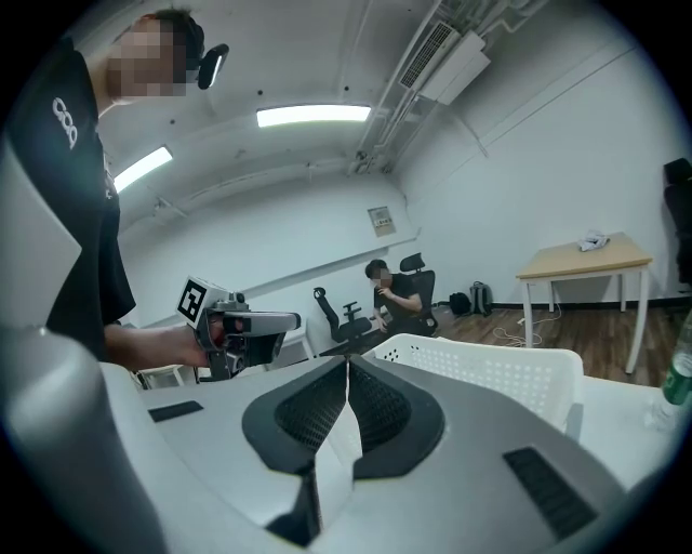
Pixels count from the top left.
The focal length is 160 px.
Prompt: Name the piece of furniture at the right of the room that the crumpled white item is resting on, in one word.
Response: Table

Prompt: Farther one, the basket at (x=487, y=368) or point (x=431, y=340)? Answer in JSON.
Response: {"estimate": "point (x=431, y=340)"}

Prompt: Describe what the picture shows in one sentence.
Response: A fisheye view from a gripper shows a white-walled room with a person standing at the left, another seated in an office chair, and a white basket and a bottle close by.

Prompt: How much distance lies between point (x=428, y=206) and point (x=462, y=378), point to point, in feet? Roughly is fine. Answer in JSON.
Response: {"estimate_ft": 10}

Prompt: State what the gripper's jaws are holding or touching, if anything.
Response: The gripper is holding a thin, flat white object between its dark jaws.

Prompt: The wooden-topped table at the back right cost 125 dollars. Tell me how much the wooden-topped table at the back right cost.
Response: The wooden-topped table cost 125 dollars.

